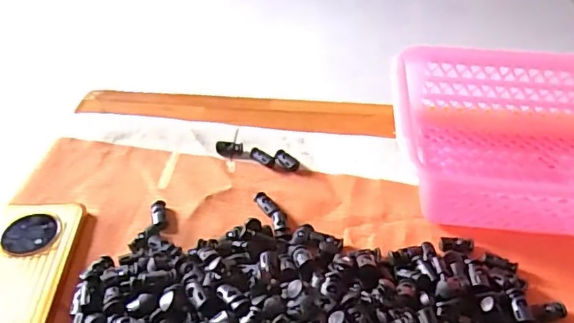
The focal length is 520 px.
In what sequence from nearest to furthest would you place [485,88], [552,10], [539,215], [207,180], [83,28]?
[539,215]
[207,180]
[485,88]
[552,10]
[83,28]

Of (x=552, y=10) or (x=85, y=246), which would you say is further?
(x=552, y=10)

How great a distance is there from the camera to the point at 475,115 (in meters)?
0.57

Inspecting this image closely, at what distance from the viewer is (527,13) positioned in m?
1.91

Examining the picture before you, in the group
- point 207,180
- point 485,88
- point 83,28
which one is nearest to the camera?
point 207,180

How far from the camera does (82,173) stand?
1.646ft

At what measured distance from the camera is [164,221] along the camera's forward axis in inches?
17.78

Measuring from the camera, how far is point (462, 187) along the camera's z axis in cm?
40.8

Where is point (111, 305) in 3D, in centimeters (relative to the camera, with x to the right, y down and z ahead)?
(-12.2, 10.0, 36.3)

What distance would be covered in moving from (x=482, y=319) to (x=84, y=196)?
0.35 meters

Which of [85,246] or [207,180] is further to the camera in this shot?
[207,180]

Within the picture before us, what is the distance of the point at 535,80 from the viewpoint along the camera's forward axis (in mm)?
545

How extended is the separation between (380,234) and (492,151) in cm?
17.1

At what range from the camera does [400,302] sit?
0.35 meters

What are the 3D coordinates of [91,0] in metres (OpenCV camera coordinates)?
(-0.922, -0.758, 2.463)

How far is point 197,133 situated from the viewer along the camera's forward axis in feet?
1.78

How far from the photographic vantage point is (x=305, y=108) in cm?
59.5

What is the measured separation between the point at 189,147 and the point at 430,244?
0.834ft

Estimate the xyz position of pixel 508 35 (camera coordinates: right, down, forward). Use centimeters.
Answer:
(83.0, -47.0, 196.1)

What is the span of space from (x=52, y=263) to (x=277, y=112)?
0.29m

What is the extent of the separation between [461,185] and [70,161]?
0.36m

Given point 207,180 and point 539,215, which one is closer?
point 539,215

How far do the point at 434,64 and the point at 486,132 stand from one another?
0.299ft
